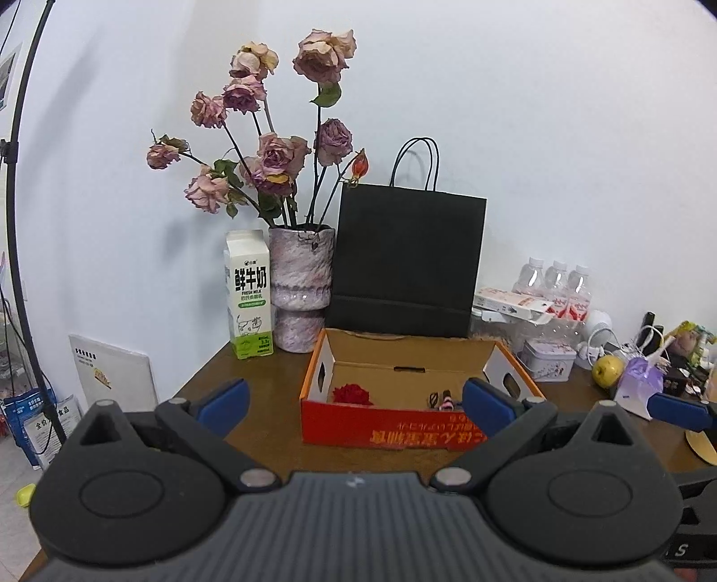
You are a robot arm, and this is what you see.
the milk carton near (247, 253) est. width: 8 cm
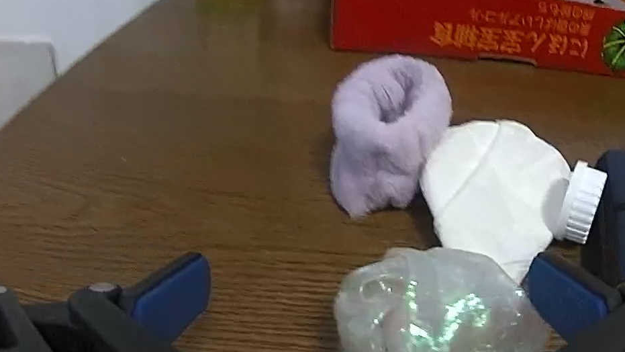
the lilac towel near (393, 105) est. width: 5 cm
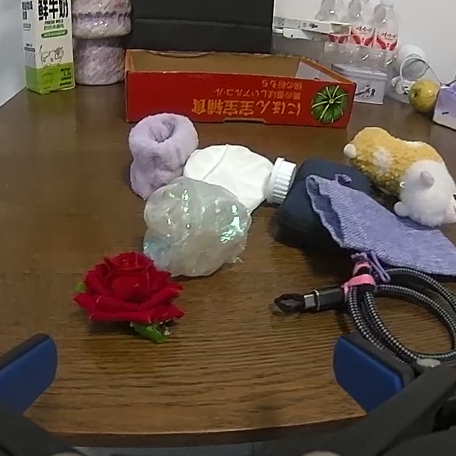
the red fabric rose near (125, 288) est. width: 5 cm
